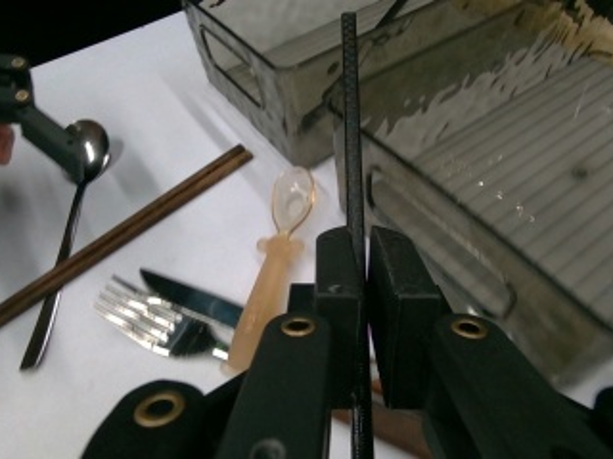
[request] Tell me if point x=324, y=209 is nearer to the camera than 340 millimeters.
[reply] yes
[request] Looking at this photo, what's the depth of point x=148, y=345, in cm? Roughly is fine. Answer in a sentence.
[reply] Along the camera's viewing axis, point x=148, y=345 is 22 centimeters out.
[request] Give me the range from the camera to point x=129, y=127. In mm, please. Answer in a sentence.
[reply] From the viewpoint of this photo, point x=129, y=127 is 336 millimeters away.
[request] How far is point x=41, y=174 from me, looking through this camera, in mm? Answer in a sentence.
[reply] Point x=41, y=174 sits 313 millimeters from the camera.
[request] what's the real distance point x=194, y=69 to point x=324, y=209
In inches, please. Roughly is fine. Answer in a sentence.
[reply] The vector from point x=194, y=69 to point x=324, y=209 has a length of 8 inches.
